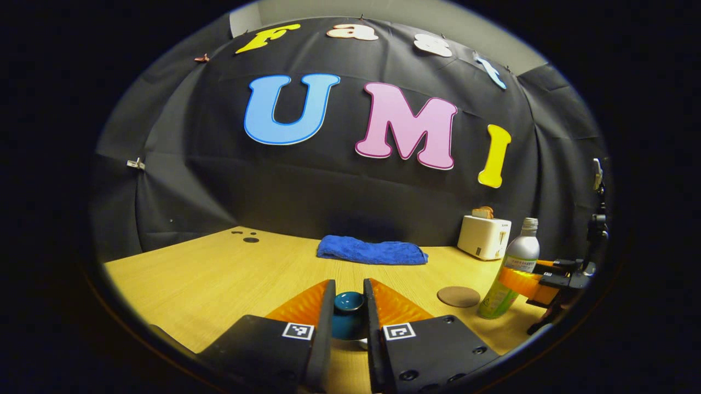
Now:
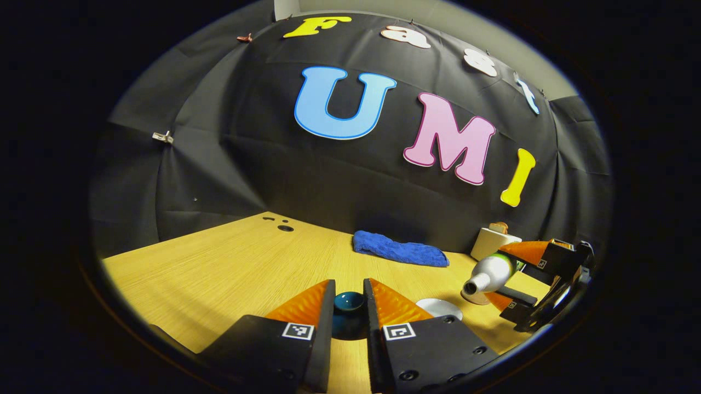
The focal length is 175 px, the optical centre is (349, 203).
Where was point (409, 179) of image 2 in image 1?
[368, 174]
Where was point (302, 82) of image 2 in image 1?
[250, 94]
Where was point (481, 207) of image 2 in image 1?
[457, 193]
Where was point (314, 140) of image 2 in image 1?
[265, 149]
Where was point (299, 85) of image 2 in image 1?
[247, 98]
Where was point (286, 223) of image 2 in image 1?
[253, 235]
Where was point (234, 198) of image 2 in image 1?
[205, 216]
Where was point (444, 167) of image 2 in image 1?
[404, 156]
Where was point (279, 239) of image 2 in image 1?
[246, 251]
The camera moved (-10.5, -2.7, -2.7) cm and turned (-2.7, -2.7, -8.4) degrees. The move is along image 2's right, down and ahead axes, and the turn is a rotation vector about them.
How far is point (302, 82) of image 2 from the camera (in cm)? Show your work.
Match in image 1: (250, 94)
Lens distortion: too large to triangulate
Estimated depth ~ 47.4 cm
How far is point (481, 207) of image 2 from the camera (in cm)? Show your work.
Match in image 1: (457, 193)
Lens distortion: too large to triangulate
Estimated depth ~ 58.7 cm
